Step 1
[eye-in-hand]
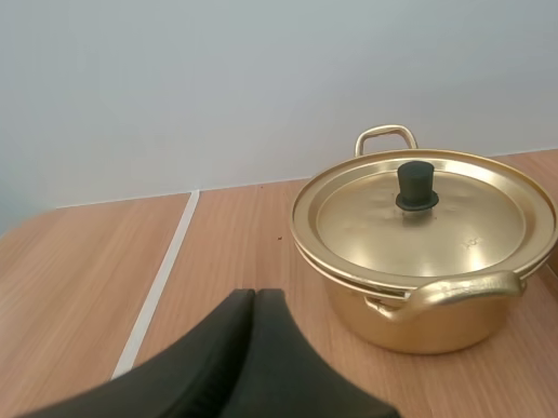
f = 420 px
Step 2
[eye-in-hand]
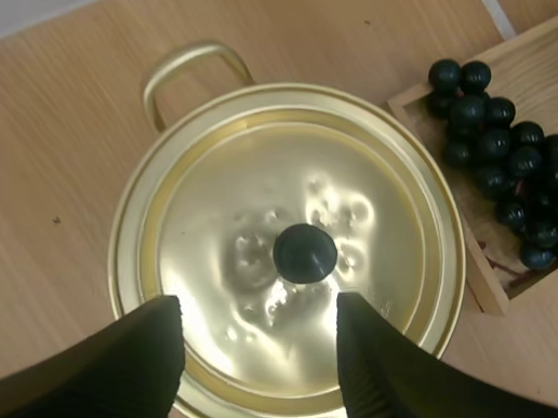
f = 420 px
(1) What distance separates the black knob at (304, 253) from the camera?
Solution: The camera is 175 mm from the black knob at (304, 253).
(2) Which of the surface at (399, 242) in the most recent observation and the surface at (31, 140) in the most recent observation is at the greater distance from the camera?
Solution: I think the surface at (31, 140) in the most recent observation.
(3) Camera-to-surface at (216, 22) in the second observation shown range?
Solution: 287 mm from the camera.
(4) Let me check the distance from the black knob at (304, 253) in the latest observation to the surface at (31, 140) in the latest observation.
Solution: Approximately 195 mm.
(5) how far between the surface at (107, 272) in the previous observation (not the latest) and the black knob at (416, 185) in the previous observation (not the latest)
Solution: Roughly 293 mm in a straight line.
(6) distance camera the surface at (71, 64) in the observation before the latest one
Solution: I'd say 442 mm.
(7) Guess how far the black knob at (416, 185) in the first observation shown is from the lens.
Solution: 260 mm from the camera.
